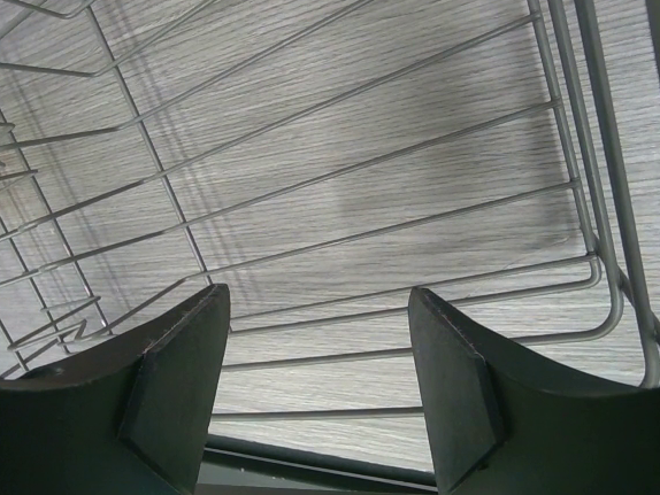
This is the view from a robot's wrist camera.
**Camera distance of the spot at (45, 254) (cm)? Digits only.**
34.9

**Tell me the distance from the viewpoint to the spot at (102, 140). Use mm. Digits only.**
280

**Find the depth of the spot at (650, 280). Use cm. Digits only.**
18.9

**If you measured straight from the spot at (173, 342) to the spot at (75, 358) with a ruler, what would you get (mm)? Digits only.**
18

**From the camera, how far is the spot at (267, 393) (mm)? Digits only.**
308

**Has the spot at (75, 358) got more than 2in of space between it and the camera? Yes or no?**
Yes.

